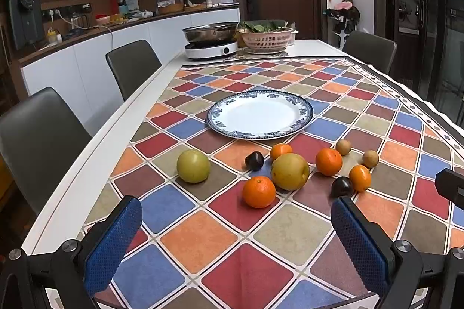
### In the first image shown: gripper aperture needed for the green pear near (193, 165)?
roughly 1.9 in

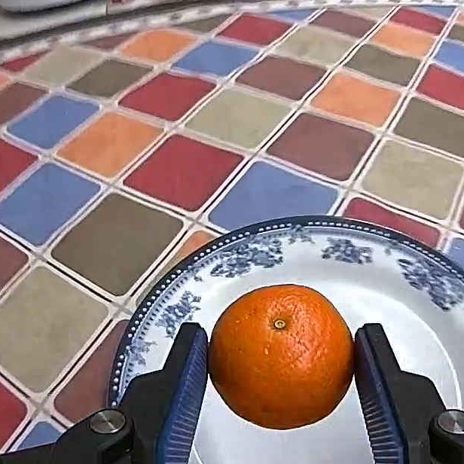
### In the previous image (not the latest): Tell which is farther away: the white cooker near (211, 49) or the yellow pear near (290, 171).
The white cooker is more distant.

